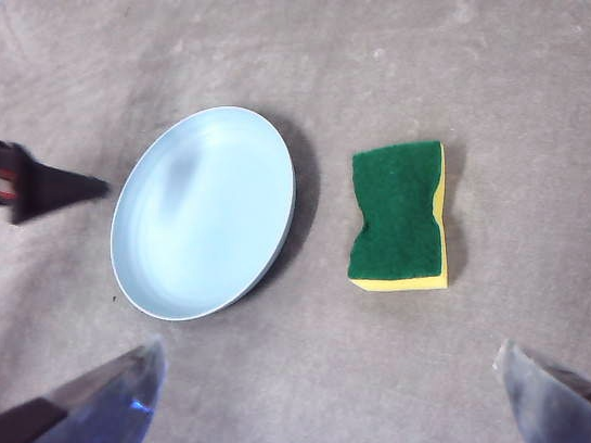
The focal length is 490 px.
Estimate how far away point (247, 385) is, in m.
0.393
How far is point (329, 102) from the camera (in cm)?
43.9
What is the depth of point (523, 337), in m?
0.315
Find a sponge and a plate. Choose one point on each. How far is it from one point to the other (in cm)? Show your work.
Sponge: at (398, 252), depth ≈ 33.2 cm
Plate: at (205, 206), depth ≈ 46.2 cm
Difference across the image ≈ 17.2 cm
Depth difference = 46.2 − 33.2 = 13.0 cm
Straight-line distance = √(difference across the image² + depth difference²) = √(17.2² + 13.0²) = 21.6 cm
